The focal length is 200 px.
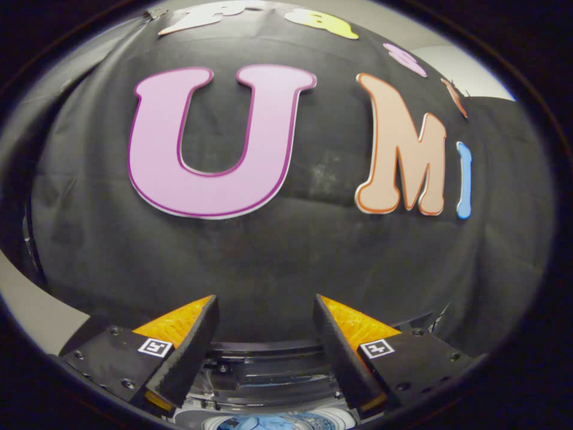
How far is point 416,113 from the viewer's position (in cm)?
30.2

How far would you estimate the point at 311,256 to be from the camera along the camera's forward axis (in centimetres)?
31.4

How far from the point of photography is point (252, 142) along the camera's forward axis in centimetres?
25.0

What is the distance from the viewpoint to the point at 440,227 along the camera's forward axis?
1.298 feet

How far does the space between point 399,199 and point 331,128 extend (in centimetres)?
19.2

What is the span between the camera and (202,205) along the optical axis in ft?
0.859

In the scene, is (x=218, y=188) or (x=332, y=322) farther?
(x=218, y=188)

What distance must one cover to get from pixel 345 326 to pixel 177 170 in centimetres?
28.7

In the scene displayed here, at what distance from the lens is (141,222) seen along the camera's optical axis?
10.13 inches

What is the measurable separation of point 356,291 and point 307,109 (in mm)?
390

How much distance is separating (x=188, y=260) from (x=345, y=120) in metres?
0.361

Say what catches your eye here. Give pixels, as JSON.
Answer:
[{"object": "washing machine", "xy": [268, 376]}]

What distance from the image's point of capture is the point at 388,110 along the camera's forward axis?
26.3cm

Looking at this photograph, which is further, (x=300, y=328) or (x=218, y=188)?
(x=300, y=328)

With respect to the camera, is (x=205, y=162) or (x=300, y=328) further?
(x=300, y=328)

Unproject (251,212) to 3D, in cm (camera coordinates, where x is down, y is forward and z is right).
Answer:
(-0.4, 27.7, -5.0)

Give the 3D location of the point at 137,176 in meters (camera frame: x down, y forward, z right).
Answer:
(-0.073, 0.237, -0.231)

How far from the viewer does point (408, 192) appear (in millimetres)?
316
